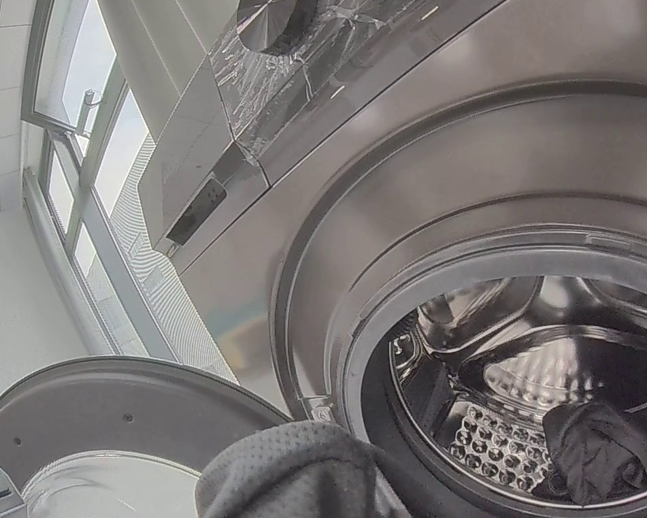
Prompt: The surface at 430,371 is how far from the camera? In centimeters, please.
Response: 54.1 centimeters.

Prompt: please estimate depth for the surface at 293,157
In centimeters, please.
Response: 22.1 centimeters.

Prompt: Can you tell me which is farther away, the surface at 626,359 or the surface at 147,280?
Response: The surface at 147,280.

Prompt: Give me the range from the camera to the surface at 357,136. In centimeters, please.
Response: 19.0 centimeters.

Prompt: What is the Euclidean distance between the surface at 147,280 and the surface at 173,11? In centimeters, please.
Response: 190.9 centimeters.

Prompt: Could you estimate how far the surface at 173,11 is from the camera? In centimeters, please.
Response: 94.9 centimeters.

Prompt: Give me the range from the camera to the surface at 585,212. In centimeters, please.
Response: 14.1 centimeters.

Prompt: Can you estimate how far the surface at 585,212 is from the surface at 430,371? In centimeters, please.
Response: 45.2 centimeters.

